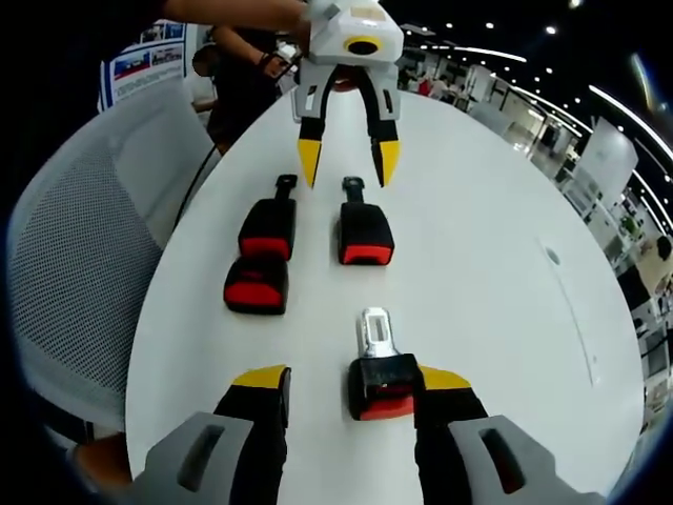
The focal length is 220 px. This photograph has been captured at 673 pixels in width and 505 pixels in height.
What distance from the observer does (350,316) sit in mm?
187

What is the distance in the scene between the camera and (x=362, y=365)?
140 mm

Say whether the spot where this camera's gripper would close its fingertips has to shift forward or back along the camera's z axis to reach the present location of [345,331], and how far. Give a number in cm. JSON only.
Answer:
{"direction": "forward", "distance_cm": 5.2}

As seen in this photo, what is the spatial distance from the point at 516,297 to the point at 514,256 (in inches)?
3.18

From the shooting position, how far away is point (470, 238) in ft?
0.896

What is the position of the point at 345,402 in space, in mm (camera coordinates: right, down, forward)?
(1, 104, 142)

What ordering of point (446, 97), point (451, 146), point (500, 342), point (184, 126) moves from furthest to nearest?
point (446, 97) > point (451, 146) > point (184, 126) > point (500, 342)

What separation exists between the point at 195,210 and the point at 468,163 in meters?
0.569

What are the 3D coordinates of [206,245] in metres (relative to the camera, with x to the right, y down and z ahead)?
(-0.150, -0.018, 0.211)

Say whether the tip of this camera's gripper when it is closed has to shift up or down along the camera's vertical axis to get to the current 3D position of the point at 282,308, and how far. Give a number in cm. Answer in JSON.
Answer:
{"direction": "up", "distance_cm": 2.5}

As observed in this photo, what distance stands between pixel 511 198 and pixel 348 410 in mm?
523

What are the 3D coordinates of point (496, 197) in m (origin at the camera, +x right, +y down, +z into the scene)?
(0.316, -0.134, 0.371)

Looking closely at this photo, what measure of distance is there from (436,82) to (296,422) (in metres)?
6.217

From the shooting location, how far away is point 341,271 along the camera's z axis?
213 mm

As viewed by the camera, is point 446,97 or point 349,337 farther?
point 446,97

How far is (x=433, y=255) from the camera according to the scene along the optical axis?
24.3 cm

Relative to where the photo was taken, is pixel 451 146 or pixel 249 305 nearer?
pixel 249 305

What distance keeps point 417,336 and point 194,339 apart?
195 millimetres

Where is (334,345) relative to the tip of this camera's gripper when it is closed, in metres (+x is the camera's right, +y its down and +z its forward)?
(-0.011, 0.005, 0.044)

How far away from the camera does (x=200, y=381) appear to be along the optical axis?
13.2 centimetres

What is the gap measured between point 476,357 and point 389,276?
12.1 cm

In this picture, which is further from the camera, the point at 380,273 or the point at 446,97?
the point at 446,97

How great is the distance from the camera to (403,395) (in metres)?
0.124

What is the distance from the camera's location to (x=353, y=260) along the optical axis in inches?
8.29

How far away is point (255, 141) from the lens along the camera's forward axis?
1.234 feet

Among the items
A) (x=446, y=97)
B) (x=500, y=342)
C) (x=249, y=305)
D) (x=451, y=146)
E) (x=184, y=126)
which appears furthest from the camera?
(x=446, y=97)

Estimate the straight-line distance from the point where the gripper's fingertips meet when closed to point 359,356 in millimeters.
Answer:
43
